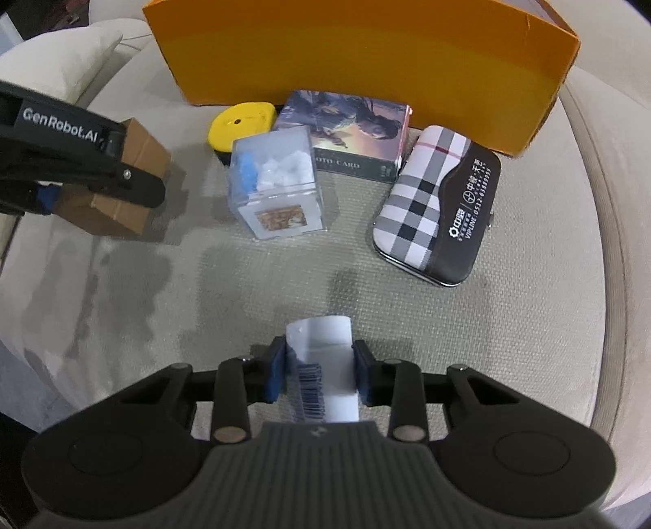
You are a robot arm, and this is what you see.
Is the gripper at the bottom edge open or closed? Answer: Closed around an item
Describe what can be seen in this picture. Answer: Two black robot grippers reach over a beige cushioned seat holding a checked case, a clear plastic box, a small picture box, a yellow-topped item and a large orange box.
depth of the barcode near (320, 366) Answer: Approximately 4.5 in
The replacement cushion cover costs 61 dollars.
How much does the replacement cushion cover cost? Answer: The replacement cushion cover costs 61 dollars.
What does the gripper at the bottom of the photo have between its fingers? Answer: A white tube-like item
